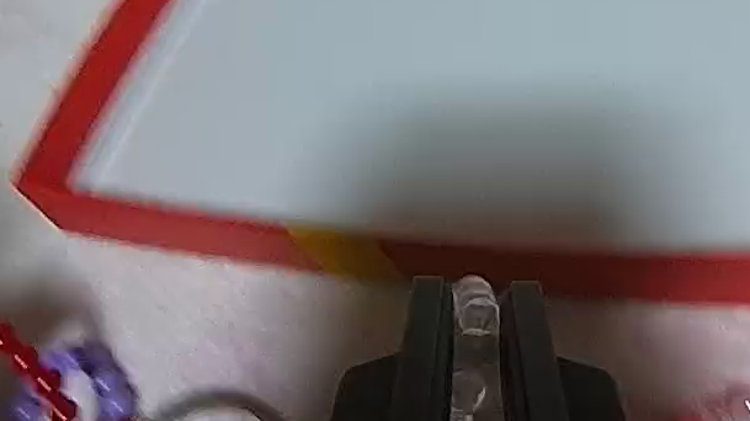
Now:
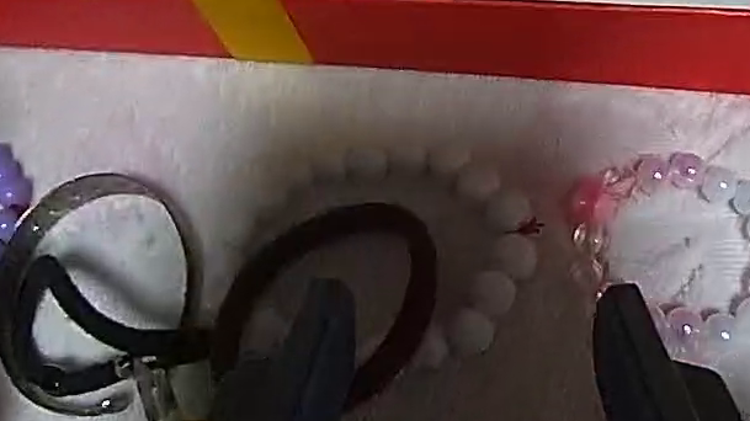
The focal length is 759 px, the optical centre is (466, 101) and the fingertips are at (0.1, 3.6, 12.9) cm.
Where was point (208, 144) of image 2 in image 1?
[311, 364]
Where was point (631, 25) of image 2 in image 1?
[726, 266]
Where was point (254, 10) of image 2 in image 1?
[347, 239]
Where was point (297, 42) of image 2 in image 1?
[391, 268]
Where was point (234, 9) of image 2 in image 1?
[327, 236]
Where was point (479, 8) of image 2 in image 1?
[574, 251]
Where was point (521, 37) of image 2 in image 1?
[617, 271]
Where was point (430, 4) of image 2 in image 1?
[525, 246]
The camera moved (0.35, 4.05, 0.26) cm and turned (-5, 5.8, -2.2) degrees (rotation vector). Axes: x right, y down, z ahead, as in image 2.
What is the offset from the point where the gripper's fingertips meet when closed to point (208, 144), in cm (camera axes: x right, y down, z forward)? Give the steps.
Same point in image 1: (311, 364)
Lens distortion: too large to triangulate
Depth ≈ 18.9 cm
Right of the camera ≈ -6.7 cm
Down from the camera ≈ 1.1 cm
From the fingertips = (right, down, depth) - fingertips = (-6.7, 1.1, 18.9) - (0.1, 3.6, 12.9) = (-6.8, -2.5, 6.0) cm
If I closed now, would that point be between the fingertips? no
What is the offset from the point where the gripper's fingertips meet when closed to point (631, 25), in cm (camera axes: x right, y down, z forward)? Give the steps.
Same point in image 1: (726, 266)
Lens distortion: significant, but it mostly cancels in the depth
With the camera's turn undone = (726, 266) rotated by (5, -5.8, 2.2) degrees = (635, 202)
Disparity in y = 202 - 25 = 177 px
Pixels from centre = 202 - 101 = 101 px
Depth = (focal length * move down - pixels from centre * move ahead) / disparity = (759 * 4.05 - 101 * 0.26) / 177 = (3073.95 - 26.26) / 177 = 3047.69 / 177 = 17.2 cm
Right of the camera = (x - centre x) * depth / focal length = (631 - 466) * 17.2 / 759 = 3.7 cm
Down from the camera = (y - centre y) * depth / focal length = (25 - 101) * 17.2 / 759 = -1.7 cm
From the fingertips = (right, down, depth) - fingertips = (3.7, -1.7, 17.2) - (0.1, 3.6, 12.9) = (3.6, -5.3, 4.3) cm
If I closed now, would that point be between the fingertips? no
